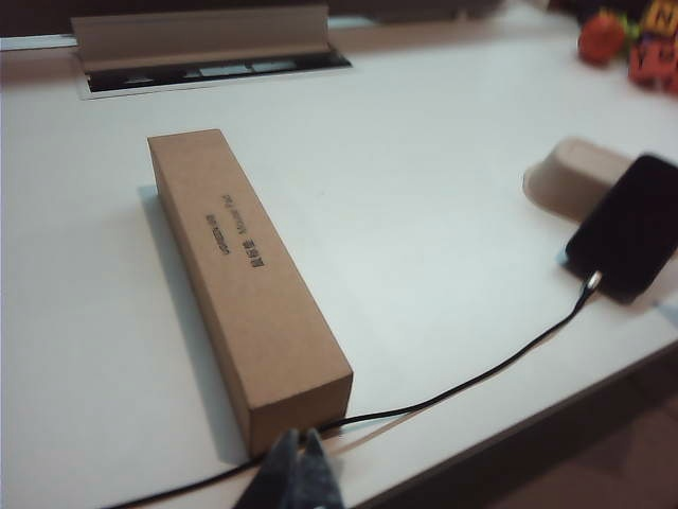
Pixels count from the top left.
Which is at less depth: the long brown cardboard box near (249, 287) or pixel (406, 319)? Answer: The long brown cardboard box near (249, 287).
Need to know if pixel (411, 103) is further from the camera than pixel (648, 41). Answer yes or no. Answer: No.
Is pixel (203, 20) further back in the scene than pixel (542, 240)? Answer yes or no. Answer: Yes.
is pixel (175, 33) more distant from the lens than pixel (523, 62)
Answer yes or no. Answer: No.
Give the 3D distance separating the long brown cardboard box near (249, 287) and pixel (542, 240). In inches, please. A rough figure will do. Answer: 13 inches.
